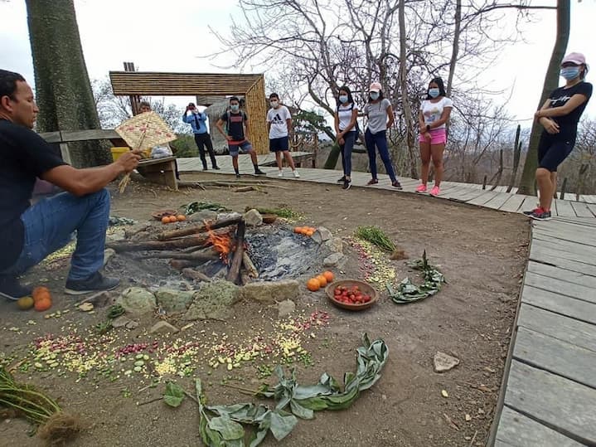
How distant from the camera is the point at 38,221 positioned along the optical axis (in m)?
1.92

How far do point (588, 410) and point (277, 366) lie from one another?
127 centimetres

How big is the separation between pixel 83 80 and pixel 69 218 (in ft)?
17.5

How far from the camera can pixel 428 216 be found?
441 cm

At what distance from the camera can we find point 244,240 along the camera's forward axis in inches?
118

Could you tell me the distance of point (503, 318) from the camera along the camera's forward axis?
2.05m

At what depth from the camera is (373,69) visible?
35.0 feet

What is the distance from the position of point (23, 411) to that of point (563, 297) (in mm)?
2970

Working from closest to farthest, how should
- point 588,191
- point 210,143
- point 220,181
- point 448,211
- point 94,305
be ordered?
point 94,305 → point 448,211 → point 220,181 → point 210,143 → point 588,191

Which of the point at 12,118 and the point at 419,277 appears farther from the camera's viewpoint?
the point at 419,277

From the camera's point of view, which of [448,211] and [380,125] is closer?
[448,211]

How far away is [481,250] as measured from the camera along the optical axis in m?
3.21

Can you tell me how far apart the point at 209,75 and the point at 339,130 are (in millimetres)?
8683

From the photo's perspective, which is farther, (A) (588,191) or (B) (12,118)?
(A) (588,191)

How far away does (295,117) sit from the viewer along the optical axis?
51.4ft

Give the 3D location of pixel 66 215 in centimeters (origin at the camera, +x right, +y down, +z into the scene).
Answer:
(-140, -5, 201)

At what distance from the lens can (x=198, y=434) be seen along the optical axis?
1264mm

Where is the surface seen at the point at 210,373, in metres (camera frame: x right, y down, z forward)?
(-0.42, 0.72, 1.58)

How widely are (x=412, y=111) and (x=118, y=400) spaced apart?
11.6m

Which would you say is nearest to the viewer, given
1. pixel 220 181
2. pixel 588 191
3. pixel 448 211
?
pixel 448 211

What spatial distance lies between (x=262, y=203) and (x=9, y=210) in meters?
3.52

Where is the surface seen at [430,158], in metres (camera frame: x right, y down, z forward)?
(2.19, -1.07, 5.48)

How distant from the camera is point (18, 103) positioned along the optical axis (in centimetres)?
173
